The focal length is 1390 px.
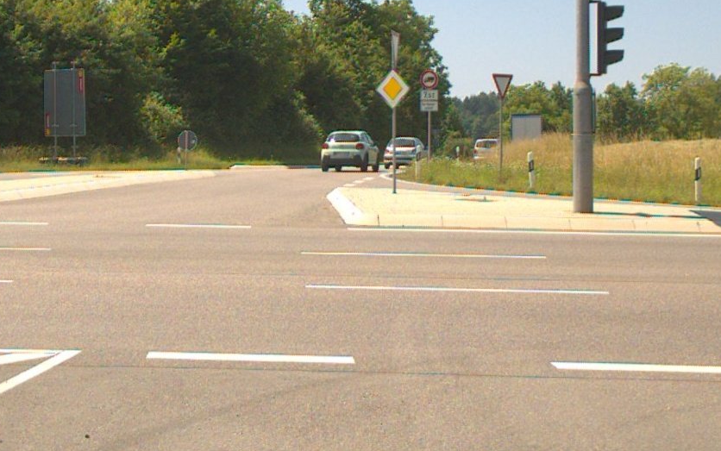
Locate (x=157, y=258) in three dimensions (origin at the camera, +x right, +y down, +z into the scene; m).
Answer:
(-2.43, 0.38, 16.61)

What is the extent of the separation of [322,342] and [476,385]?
180 cm

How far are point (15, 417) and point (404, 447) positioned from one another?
2178mm

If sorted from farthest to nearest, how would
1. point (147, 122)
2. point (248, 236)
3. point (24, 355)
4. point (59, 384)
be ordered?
point (147, 122) → point (248, 236) → point (24, 355) → point (59, 384)

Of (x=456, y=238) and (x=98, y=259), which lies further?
(x=456, y=238)

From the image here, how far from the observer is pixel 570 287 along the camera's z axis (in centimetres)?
1459

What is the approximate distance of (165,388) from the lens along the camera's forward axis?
28.5ft

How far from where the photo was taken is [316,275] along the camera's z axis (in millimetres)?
15229

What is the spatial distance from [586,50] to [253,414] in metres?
16.6

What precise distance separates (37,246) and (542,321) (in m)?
8.08

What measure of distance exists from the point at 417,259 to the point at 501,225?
5.46 m

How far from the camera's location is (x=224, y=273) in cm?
1520

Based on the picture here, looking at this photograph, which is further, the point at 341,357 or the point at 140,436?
the point at 341,357

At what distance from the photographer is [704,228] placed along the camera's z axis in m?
22.5

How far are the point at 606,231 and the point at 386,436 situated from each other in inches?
577

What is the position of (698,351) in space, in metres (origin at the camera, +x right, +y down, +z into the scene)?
(2.53, 0.90, 10.85)

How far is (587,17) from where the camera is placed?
2352cm

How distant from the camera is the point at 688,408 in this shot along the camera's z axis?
858 cm

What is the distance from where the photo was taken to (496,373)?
378 inches

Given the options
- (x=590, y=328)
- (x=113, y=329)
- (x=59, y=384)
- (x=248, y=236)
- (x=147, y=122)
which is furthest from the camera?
(x=147, y=122)

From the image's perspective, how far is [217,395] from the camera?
857cm

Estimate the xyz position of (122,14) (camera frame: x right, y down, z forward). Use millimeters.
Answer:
(-12445, -10539, 71785)

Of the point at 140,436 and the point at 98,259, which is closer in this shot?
the point at 140,436
